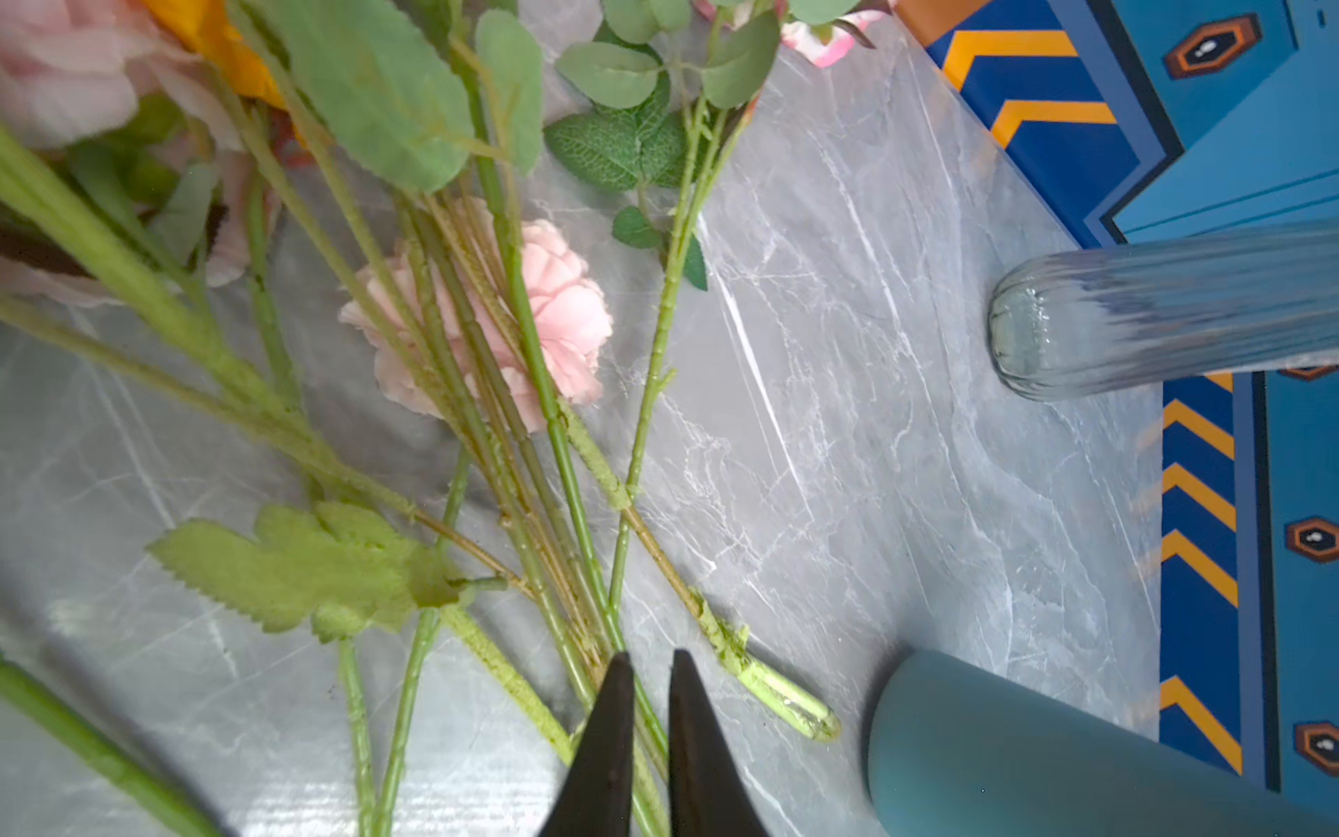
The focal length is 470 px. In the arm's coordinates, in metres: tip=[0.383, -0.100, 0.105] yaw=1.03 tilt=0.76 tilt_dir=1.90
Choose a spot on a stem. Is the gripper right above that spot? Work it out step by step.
Stem: pixel (160, 803)
Where the gripper would land: (541, 598)
Gap right in the image ≈ -0.091 m
Gap up in the image ≈ -0.039 m
Image right, in the arm's axes = (cos(yaw), sin(yaw)) = (cos(1.03), sin(1.03)) = (0.515, 0.857)
Image up, in the arm's axes = (-sin(yaw), cos(yaw)) = (-0.857, 0.515)
Move = gap right · image right + gap up · image up = -0.091 · (0.515, 0.857) + (-0.039) · (-0.857, 0.515) = (-0.013, -0.098) m
Target = tip + move = (0.383, -0.100) + (-0.013, -0.098) = (0.370, -0.198) m
Distance to move = √((-0.013)² + (-0.098)²) = 0.099 m
Lined up (within 0.02 m)? 0.099 ≥ 0.02, so no
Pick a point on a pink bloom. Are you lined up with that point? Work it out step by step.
Pink bloom: pixel (574, 323)
Where the gripper would land: (541, 598)
Gap right in the image ≈ 0.005 m
Gap up in the image ≈ 0.081 m
Image right, in the arm's axes = (cos(yaw), sin(yaw)) = (cos(1.03), sin(1.03)) = (0.515, 0.857)
Image up, in the arm's axes = (-sin(yaw), cos(yaw)) = (-0.857, 0.515)
Move = gap right · image right + gap up · image up = 0.005 · (0.515, 0.857) + 0.081 · (-0.857, 0.515) = (-0.067, 0.046) m
Target = tip + move = (0.383, -0.100) + (-0.067, 0.046) = (0.316, -0.054) m
Distance to move = √((-0.067)² + 0.046²) = 0.081 m
Lined up (within 0.02 m)? 0.081 ≥ 0.02, so no
